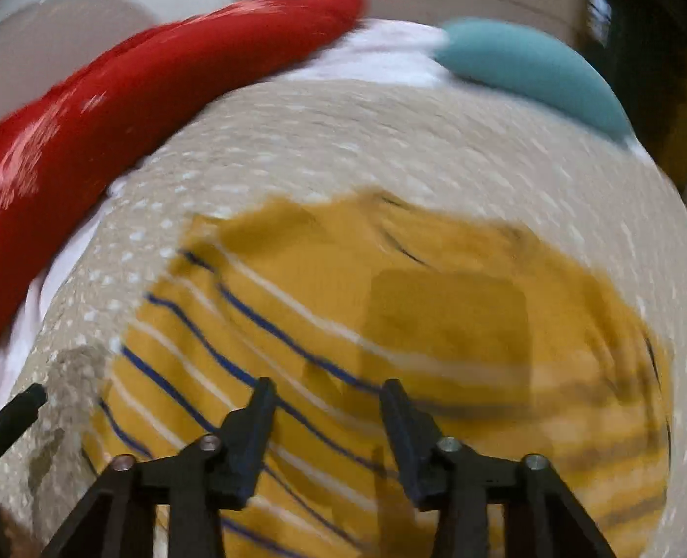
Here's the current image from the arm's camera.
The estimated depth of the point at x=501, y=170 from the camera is 27.6 cm.
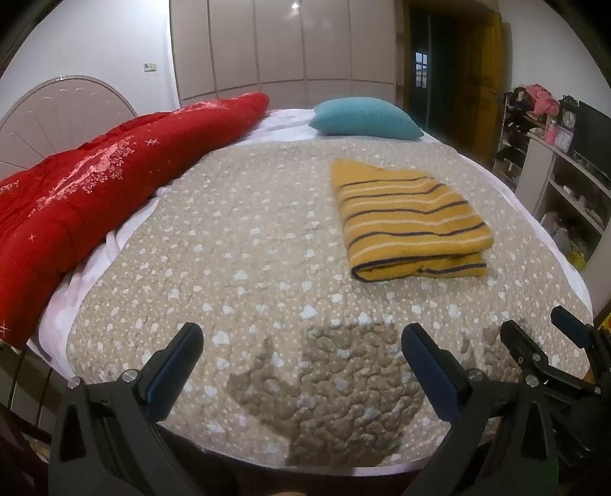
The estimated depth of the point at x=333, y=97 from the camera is 180.7 cm.
